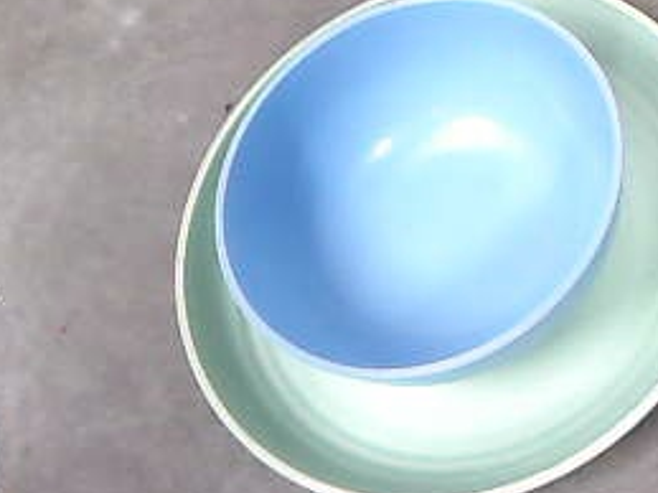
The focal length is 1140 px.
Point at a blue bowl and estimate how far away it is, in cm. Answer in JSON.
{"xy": [423, 176], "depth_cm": 42.6}
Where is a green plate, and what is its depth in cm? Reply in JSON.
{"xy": [483, 435], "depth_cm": 37.2}
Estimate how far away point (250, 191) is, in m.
0.393
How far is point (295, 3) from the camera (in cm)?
48.8
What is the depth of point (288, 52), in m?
0.477
